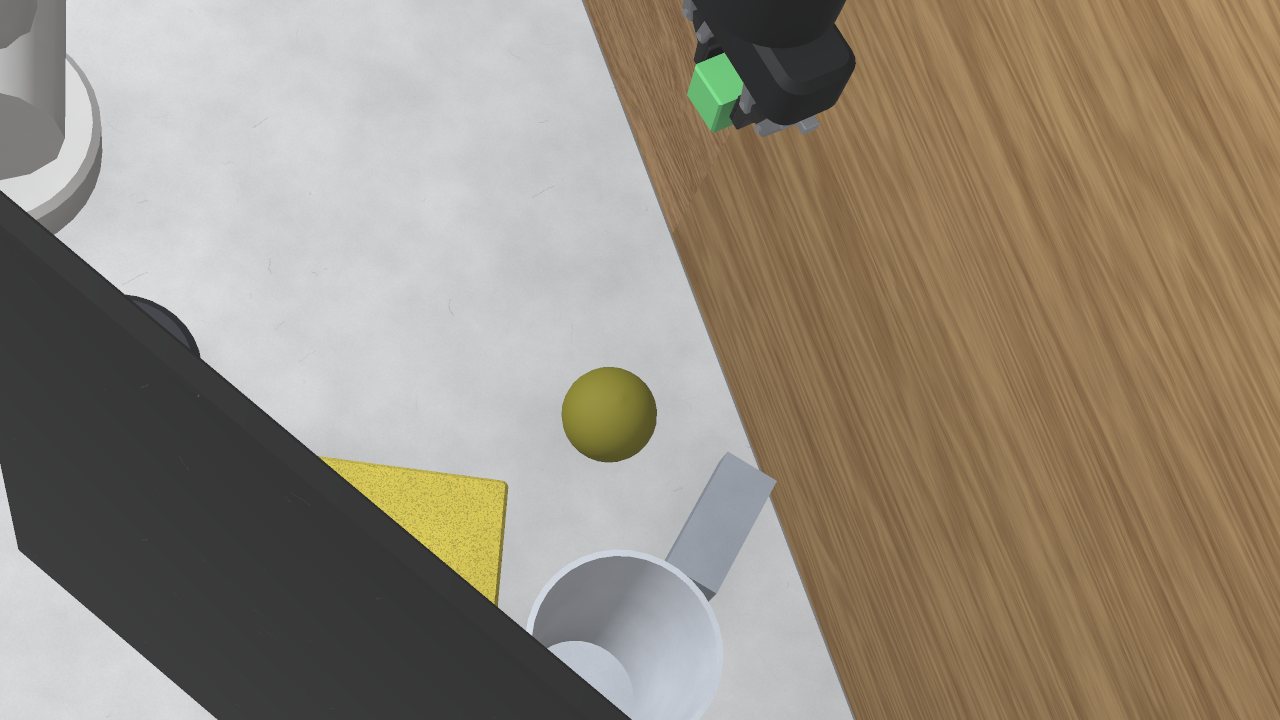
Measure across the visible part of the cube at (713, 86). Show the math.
True size ≈ 3.1 cm
Endpoints: (699, 63), (730, 113)
Size in the image = √((730 − 699)² + (113 − 63)²) = 59 px
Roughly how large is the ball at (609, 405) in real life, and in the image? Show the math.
True size ≈ 4.8 cm
Endpoints: (609, 367), (609, 462)
Size in the image = 462 − 367 = 95 px
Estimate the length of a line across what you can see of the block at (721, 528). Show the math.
True size ≈ 3.1 cm
Endpoints: (692, 512), (744, 541)
Size in the image = √((744 − 692)² + (541 − 512)²) = 60 px
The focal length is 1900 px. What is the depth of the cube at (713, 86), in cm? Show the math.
Distance from the camera = focal length × true size ÷ size in the image = 1900 × 3.1 ÷ 59 = 99.8 cm
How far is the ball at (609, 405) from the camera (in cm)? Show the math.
Distance from the camera = focal length × true size ÷ size in the image = 1900 × 4.8 ÷ 95 = 96.0 cm
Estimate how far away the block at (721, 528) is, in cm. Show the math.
Distance from the camera = focal length × true size ÷ size in the image = 1900 × 3.1 ÷ 60 = 98.2 cm
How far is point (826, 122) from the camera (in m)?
1.623
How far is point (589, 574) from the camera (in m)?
0.870
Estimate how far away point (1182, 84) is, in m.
1.167
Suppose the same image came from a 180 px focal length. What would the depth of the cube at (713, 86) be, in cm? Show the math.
Distance from the camera = focal length × true size ÷ size in the image = 180 × 3.1 ÷ 59 = 9.5 cm
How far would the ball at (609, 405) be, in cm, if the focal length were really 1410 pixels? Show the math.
Distance from the camera = focal length × true size ÷ size in the image = 1410 × 4.8 ÷ 95 = 71.2 cm
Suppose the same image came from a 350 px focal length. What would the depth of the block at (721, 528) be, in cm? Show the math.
Distance from the camera = focal length × true size ÷ size in the image = 350 × 3.1 ÷ 60 = 18.1 cm
